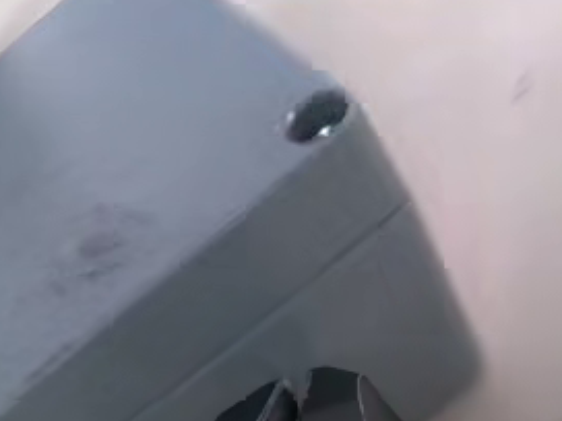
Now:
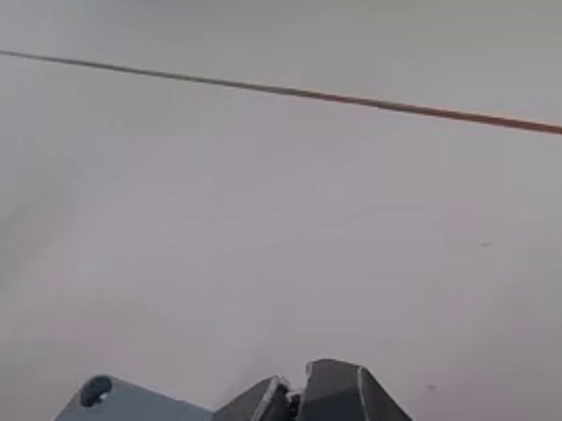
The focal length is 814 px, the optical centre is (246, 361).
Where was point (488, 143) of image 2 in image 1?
out of view
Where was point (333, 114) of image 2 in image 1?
out of view
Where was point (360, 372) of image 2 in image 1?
on the gripper
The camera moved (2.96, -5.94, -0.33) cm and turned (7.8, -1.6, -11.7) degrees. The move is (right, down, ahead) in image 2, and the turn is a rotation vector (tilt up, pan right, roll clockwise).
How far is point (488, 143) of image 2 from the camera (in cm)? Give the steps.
In image 1: out of view, so can't triangulate
Depth ≈ 26.7 cm
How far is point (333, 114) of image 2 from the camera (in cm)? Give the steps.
In image 1: out of view, so can't triangulate
Depth ≈ 30.6 cm
